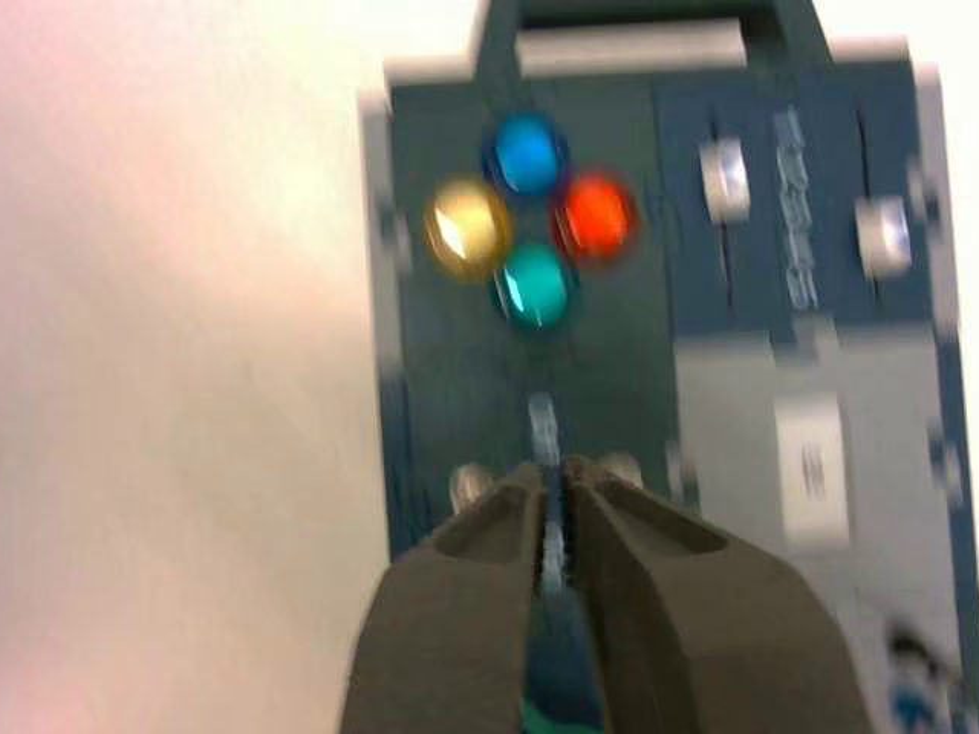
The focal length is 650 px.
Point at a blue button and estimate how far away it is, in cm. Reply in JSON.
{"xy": [530, 152], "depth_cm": 23.7}
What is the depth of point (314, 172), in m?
0.330
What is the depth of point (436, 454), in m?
0.241
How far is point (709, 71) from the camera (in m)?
0.246
